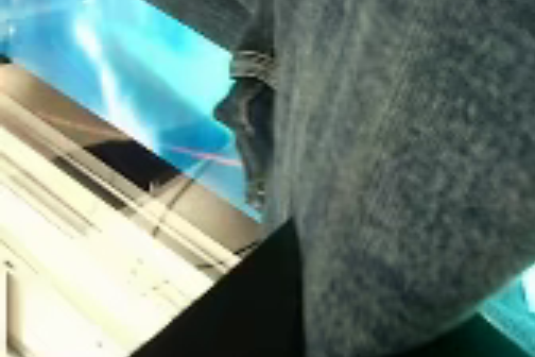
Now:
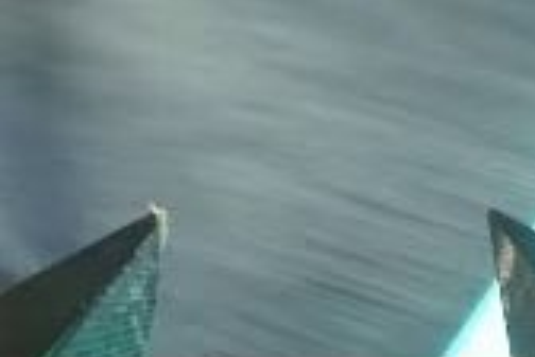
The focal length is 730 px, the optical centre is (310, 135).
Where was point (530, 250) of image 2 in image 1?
on the gripper
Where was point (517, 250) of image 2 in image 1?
on the gripper
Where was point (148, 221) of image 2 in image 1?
on the gripper
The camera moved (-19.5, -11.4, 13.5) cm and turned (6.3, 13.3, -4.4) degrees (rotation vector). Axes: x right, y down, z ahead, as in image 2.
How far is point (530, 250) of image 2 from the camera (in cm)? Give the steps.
In image 1: it moves with the camera, so can't triangulate
Estimated depth ≈ 16.5 cm
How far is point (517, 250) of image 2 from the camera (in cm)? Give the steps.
In image 1: it moves with the camera, so can't triangulate
Estimated depth ≈ 16.6 cm
